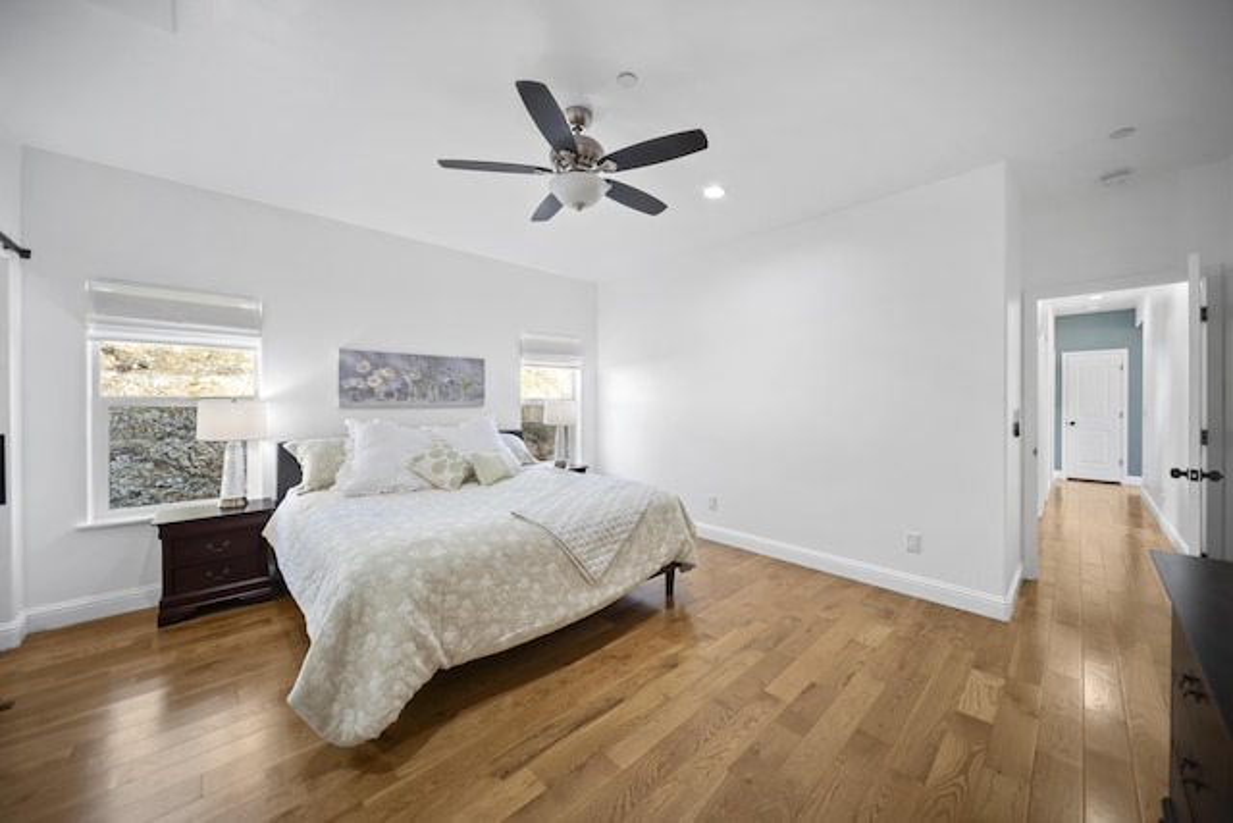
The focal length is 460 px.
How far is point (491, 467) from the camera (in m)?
3.354
